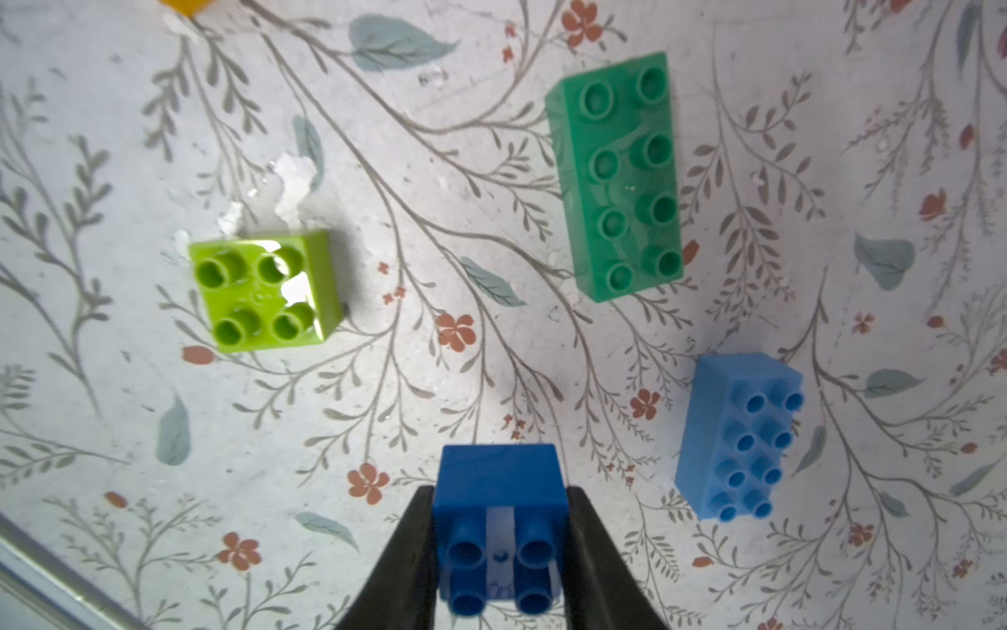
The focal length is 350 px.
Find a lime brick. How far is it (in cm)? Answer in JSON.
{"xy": [267, 279], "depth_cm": 10.0}
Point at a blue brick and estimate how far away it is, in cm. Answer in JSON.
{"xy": [746, 401], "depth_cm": 13.2}
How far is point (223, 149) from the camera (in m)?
0.11
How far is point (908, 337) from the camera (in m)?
0.16
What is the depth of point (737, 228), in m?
0.14
